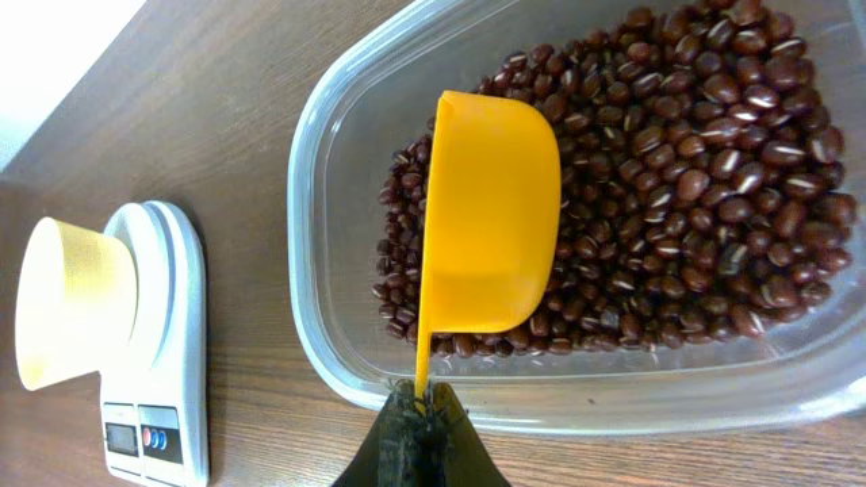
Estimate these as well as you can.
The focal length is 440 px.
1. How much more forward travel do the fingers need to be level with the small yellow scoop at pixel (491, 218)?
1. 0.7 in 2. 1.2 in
2
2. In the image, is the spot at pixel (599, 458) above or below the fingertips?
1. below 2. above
1
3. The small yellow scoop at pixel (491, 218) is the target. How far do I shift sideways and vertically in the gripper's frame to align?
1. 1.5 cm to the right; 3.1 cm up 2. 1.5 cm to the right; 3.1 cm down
1
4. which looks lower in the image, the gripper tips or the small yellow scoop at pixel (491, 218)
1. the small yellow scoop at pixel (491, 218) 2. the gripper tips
2
